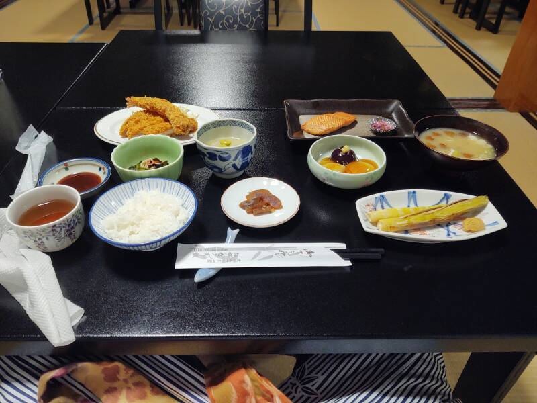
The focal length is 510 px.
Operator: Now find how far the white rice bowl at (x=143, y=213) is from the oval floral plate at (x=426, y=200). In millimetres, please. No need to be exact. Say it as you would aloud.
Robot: Three hundred thirty-seven millimetres.
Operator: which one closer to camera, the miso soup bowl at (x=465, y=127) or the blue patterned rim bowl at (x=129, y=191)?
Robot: The blue patterned rim bowl.
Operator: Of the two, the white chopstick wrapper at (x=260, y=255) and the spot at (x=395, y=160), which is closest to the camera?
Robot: The white chopstick wrapper at (x=260, y=255).
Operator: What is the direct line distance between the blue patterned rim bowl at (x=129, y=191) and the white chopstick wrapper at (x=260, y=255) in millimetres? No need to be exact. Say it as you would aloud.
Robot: One hundred seventy-three millimetres.
